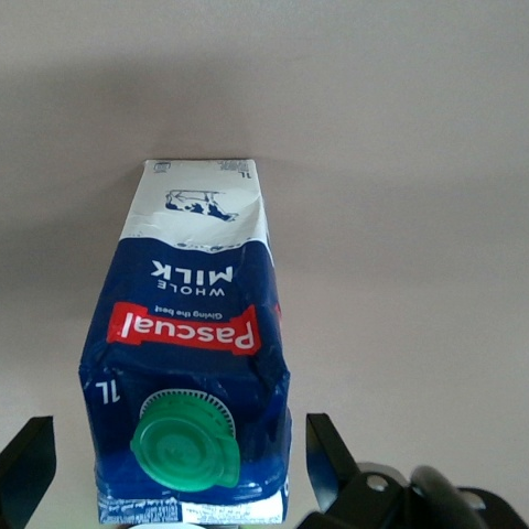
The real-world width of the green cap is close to 3.2 centimeters.
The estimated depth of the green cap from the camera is 12.8 centimeters.
